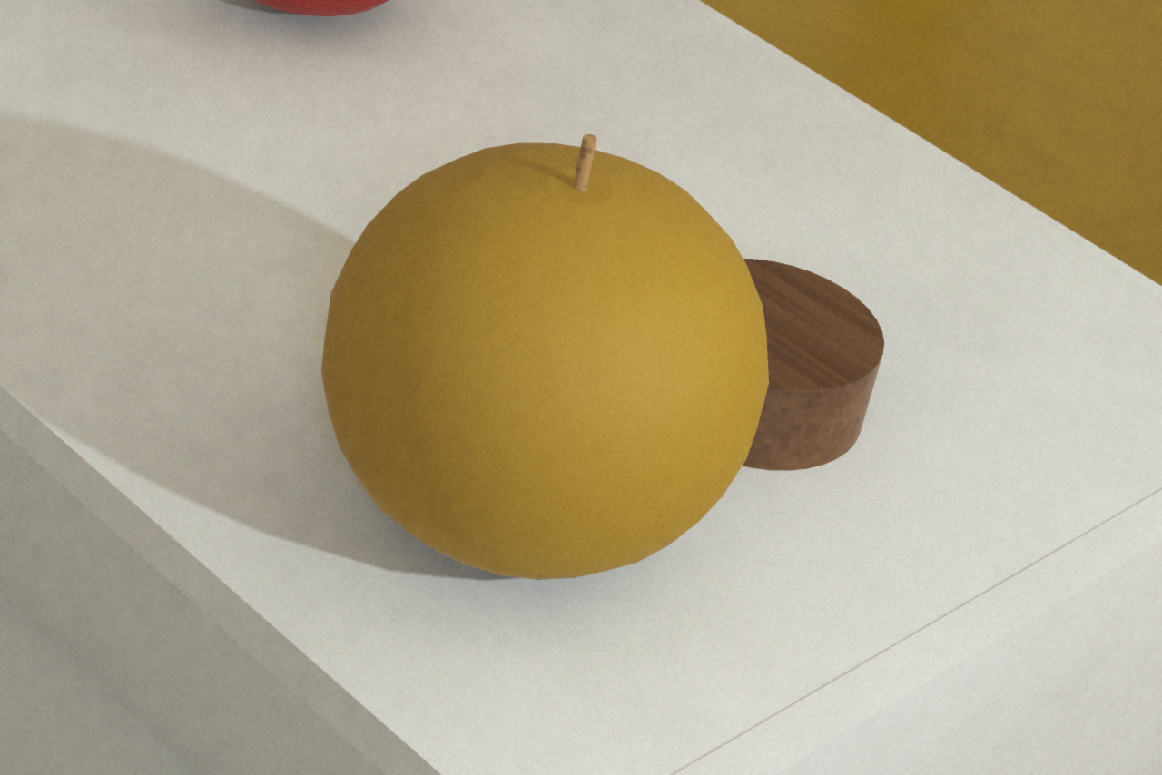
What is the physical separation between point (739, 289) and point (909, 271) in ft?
0.474

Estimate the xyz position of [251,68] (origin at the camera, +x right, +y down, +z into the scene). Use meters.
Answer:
(-0.078, -0.076, 0.649)

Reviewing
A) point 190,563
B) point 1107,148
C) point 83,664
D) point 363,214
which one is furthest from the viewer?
point 1107,148

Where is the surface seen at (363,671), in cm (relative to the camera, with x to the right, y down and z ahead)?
(-3.9, 5.0, 48.5)

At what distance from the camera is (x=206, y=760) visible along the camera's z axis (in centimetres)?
67.2

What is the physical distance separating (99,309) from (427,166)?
0.323 ft

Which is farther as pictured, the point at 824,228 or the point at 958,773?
the point at 824,228

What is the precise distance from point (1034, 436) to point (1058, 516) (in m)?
0.027

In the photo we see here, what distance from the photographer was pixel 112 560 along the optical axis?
675 mm

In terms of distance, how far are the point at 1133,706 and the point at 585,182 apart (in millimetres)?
199

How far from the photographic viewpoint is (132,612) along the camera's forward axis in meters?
0.675

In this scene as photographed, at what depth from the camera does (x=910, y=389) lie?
58.7cm

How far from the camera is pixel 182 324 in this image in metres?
0.561

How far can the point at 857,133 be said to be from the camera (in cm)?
67.4

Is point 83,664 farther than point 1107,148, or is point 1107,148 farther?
point 1107,148

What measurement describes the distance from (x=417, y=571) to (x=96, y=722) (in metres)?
0.206

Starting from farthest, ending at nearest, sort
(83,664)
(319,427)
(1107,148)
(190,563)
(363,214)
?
(1107,148) → (83,664) → (363,214) → (319,427) → (190,563)

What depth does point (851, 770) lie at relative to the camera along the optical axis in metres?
0.505

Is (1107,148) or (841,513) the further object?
(1107,148)

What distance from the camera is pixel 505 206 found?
47.8cm

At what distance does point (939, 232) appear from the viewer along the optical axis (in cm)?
64.2

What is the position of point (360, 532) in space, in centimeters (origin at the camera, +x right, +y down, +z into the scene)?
(-4.2, 2.7, 51.6)

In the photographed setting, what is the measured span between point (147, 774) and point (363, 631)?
20.2 cm
